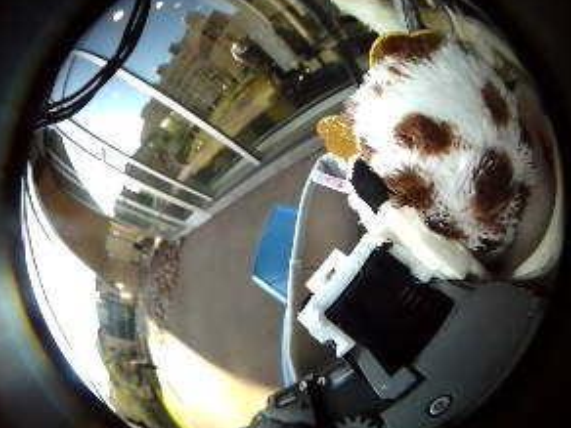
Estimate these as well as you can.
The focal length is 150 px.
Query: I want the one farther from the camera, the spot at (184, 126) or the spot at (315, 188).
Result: The spot at (184, 126)
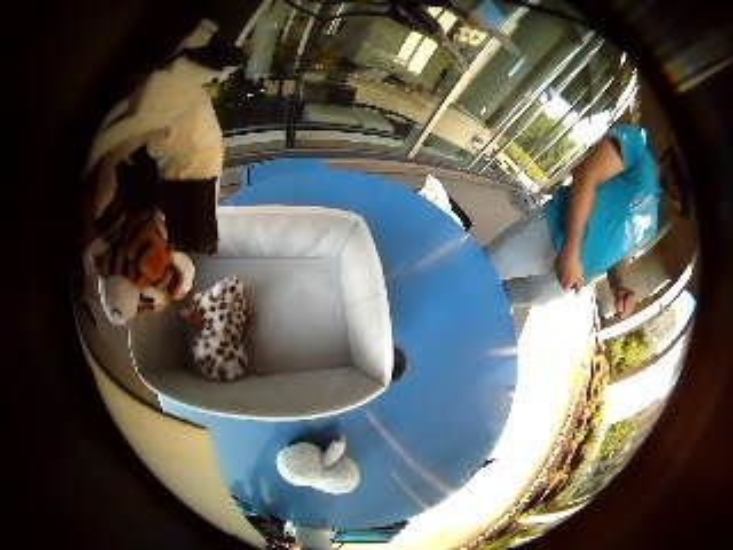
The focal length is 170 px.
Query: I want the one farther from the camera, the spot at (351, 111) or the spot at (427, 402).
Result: The spot at (351, 111)
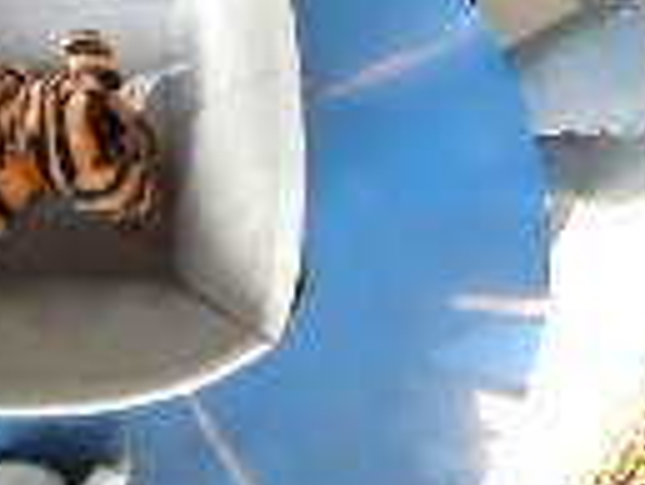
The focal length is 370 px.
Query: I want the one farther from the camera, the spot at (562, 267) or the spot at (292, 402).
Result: The spot at (562, 267)
